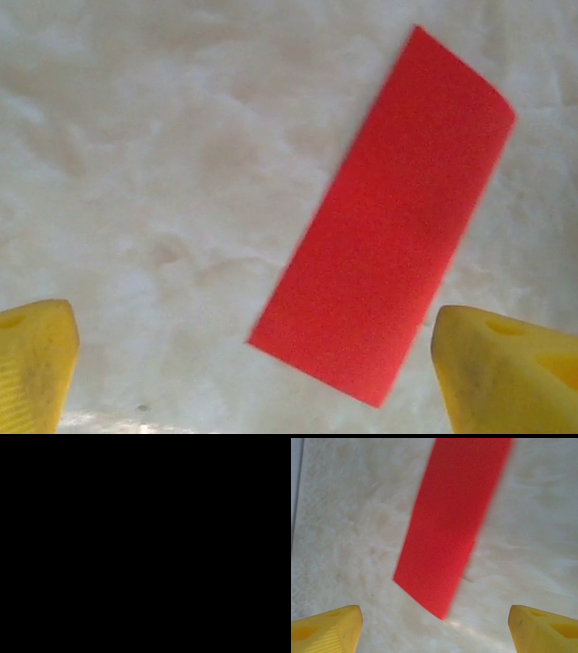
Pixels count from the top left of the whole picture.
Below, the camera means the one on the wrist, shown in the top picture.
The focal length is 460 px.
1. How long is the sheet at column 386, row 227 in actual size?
approx. 20.2 cm
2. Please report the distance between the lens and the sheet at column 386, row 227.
approx. 25.3 cm
